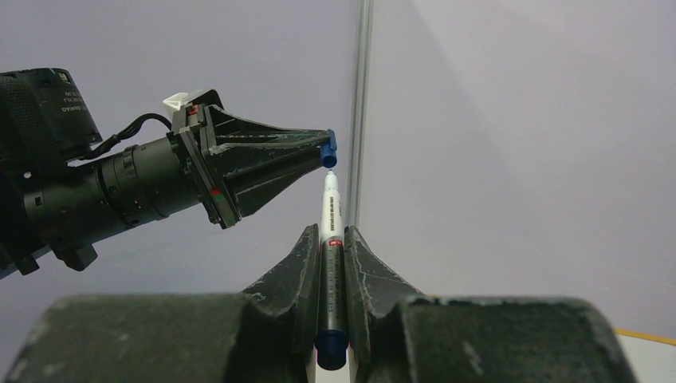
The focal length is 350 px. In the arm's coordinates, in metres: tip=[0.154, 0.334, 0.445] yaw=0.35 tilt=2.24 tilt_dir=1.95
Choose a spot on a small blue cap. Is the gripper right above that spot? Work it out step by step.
Small blue cap: at (329, 147)
Going straight down, the gripper lands at: (332, 233)
Gap right in the image ≈ -0.003 m
Gap up in the image ≈ 0.100 m
Image right, in the arm's axes = (cos(yaw), sin(yaw)) = (cos(0.35), sin(0.35)) = (0.939, 0.343)
Image up, in the arm's axes = (-sin(yaw), cos(yaw)) = (-0.343, 0.939)
Move = gap right · image right + gap up · image up = -0.003 · (0.939, 0.343) + 0.100 · (-0.343, 0.939) = (-0.037, 0.093) m
Goal = tip + move = (0.154, 0.334) + (-0.037, 0.093) = (0.117, 0.427) m
Length of the move = √((-0.037)² + 0.093²) = 0.100 m
Lined up (within 0.02 m)? 0.100 ≥ 0.02, so no
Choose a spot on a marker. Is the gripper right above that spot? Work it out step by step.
Marker: at (332, 321)
Going straight down, the gripper lands at: (332, 233)
Gap right in the image ≈ 0.000 m
Gap up in the image ≈ -0.051 m
Image right, in the arm's axes = (cos(yaw), sin(yaw)) = (cos(0.35), sin(0.35)) = (0.939, 0.343)
Image up, in the arm's axes = (-sin(yaw), cos(yaw)) = (-0.343, 0.939)
Move = gap right · image right + gap up · image up = 0.000 · (0.939, 0.343) + (-0.051) · (-0.343, 0.939) = (0.017, -0.048) m
Goal = tip + move = (0.154, 0.334) + (0.017, -0.048) = (0.171, 0.286) m
Length of the move = √(0.017² + (-0.048)²) = 0.051 m
Lined up (within 0.02 m)? 0.051 ≥ 0.02, so no
